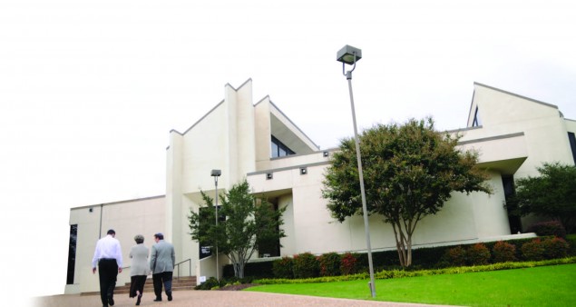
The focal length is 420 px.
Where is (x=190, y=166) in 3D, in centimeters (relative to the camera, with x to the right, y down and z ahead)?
(-567, 76, 2456)

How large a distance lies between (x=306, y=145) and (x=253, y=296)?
2194 centimetres

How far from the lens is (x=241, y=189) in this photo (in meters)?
19.3

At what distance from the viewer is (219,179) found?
23422mm

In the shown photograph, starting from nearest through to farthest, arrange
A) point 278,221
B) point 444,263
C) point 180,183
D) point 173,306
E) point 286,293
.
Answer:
1. point 173,306
2. point 286,293
3. point 444,263
4. point 278,221
5. point 180,183

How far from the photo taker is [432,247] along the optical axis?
18.1 m

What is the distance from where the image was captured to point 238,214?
18672 millimetres

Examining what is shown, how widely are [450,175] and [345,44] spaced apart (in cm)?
810

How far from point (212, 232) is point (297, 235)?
4.48 meters

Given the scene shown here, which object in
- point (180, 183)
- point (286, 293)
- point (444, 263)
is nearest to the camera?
point (286, 293)

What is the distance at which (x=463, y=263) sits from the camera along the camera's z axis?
1627 cm

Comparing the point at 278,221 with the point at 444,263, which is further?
the point at 278,221

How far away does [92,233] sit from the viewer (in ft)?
86.1

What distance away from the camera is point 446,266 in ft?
53.3

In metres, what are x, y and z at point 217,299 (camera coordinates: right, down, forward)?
(-1.66, 3.41, 9.95)

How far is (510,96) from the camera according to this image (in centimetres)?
2388

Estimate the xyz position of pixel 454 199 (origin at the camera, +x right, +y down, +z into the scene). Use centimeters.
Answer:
(741, 203, 1886)

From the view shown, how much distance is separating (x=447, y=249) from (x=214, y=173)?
1058cm

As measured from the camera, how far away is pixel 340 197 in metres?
17.9

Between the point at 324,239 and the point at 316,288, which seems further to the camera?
the point at 324,239

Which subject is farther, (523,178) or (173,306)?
(523,178)

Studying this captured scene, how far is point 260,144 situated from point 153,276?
52.2 feet

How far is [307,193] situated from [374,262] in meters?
4.76
